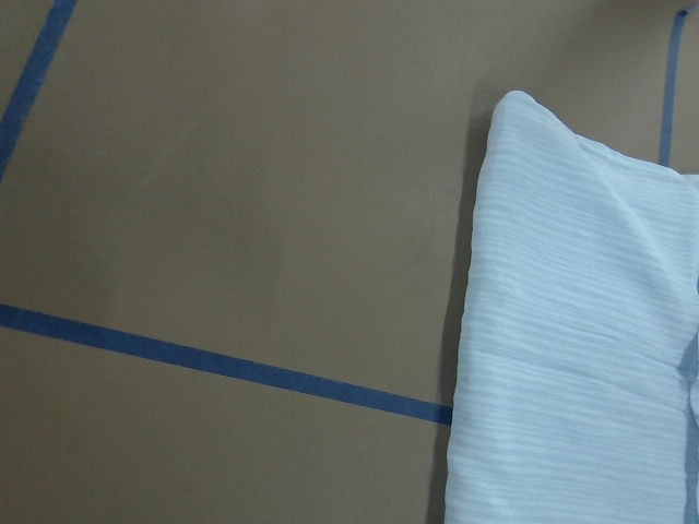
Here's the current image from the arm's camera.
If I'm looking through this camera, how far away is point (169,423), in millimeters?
241 mm
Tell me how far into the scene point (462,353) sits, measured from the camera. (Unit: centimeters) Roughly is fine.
29 cm
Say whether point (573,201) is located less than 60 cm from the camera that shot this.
Yes
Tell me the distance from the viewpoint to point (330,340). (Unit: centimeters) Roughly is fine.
27 cm
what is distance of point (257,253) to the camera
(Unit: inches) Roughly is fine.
10 in
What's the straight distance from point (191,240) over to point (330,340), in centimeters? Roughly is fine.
9 cm
